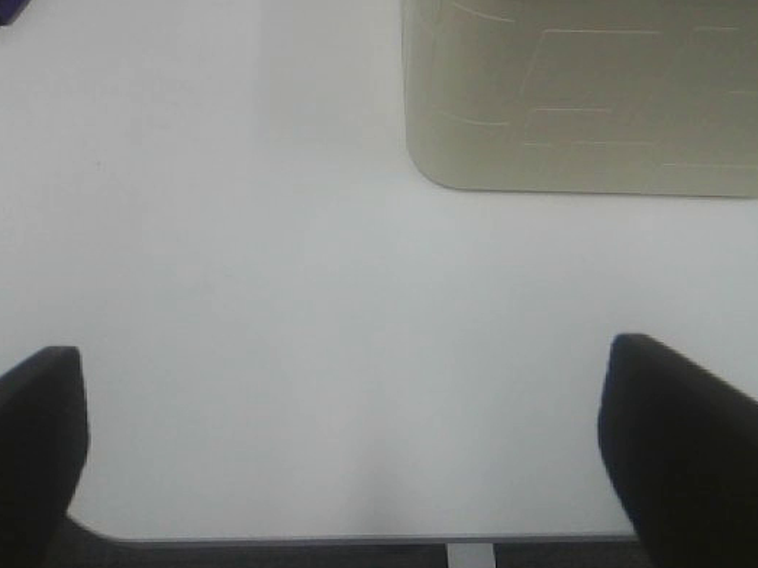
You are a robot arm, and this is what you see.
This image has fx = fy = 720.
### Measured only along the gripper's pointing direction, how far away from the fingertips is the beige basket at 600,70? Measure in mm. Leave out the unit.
209

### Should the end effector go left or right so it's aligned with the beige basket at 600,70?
right

